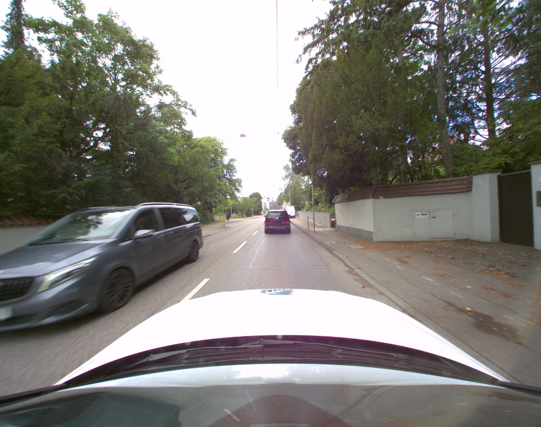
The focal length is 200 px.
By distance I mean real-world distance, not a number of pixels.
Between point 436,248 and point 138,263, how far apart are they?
791 centimetres

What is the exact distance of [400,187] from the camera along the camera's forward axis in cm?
790

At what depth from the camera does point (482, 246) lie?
5.94m

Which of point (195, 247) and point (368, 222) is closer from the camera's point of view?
point (195, 247)

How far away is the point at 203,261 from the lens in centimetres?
622

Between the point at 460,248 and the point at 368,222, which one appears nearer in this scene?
the point at 460,248

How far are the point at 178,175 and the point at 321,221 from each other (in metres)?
14.9

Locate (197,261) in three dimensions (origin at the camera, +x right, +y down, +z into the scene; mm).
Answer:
(-2373, 1498, 6248)

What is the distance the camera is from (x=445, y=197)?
7357 millimetres

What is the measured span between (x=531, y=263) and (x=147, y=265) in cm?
807

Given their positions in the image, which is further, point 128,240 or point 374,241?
point 374,241

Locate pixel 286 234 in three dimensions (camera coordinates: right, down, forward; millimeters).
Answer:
(740, 1392, 12715)

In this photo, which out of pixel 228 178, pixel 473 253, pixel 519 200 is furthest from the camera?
pixel 228 178

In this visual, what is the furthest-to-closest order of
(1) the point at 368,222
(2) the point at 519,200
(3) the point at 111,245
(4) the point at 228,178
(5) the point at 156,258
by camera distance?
(4) the point at 228,178
(1) the point at 368,222
(2) the point at 519,200
(5) the point at 156,258
(3) the point at 111,245

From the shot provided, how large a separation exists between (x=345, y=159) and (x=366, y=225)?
121 inches

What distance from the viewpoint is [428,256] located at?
5.34 metres

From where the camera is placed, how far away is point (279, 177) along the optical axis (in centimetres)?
6126

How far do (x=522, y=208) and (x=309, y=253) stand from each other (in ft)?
20.4

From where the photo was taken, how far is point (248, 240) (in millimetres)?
10430

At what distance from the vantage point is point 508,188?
6123 mm

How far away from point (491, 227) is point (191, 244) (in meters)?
9.58

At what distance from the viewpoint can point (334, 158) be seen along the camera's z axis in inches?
289

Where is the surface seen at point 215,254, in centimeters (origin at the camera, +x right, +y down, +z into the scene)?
(-210, 146, 718)
